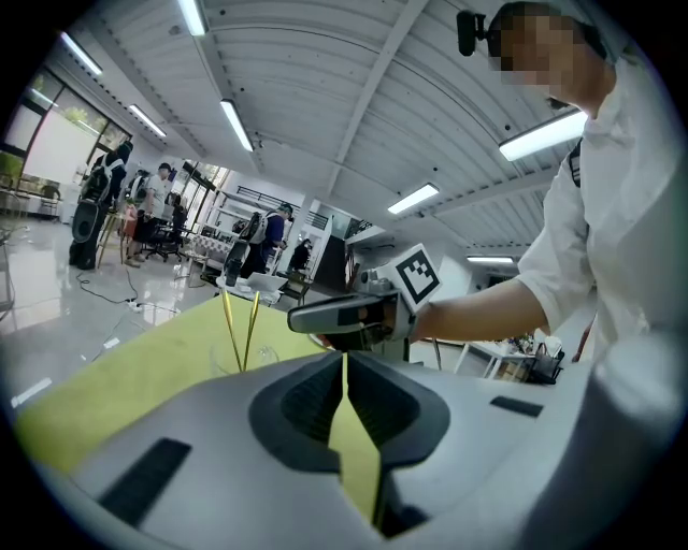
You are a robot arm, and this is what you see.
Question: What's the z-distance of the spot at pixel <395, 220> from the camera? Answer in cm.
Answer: 382.3

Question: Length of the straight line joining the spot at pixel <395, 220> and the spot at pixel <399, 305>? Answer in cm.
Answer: 407.1

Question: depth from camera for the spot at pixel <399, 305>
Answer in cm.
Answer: 17.5

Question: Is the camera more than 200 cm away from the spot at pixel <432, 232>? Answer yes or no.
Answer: Yes.

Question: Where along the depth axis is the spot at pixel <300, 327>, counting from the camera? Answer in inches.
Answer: 6.9

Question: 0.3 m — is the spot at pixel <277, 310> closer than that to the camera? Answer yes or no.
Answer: No.

